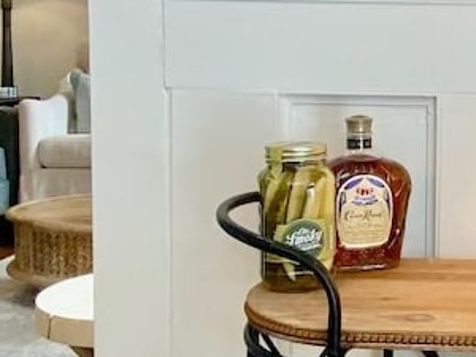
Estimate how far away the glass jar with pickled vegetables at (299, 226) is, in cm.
102.1
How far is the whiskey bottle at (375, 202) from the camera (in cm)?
109.0
